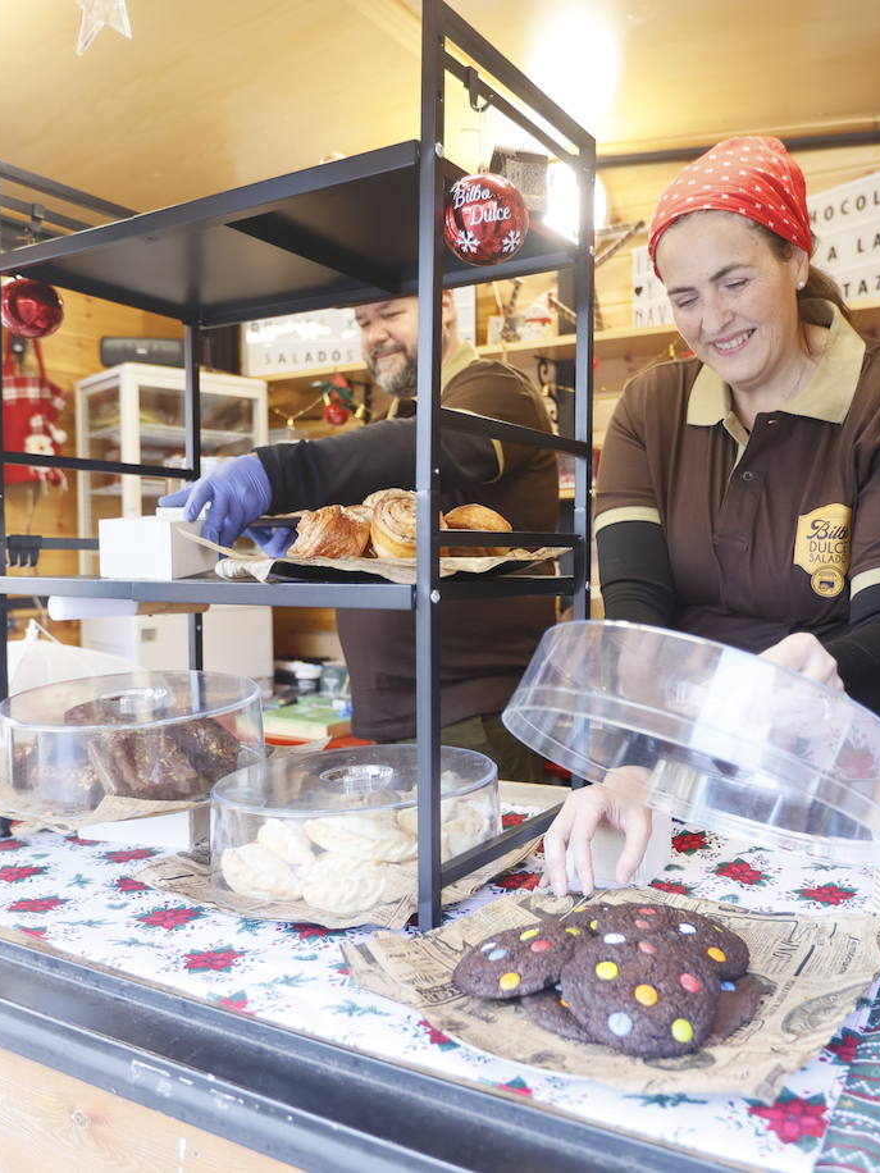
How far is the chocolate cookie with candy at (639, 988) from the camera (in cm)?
61.2
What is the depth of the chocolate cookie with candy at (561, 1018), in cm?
63.3
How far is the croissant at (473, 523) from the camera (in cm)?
116.9
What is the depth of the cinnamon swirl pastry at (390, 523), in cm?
106.3
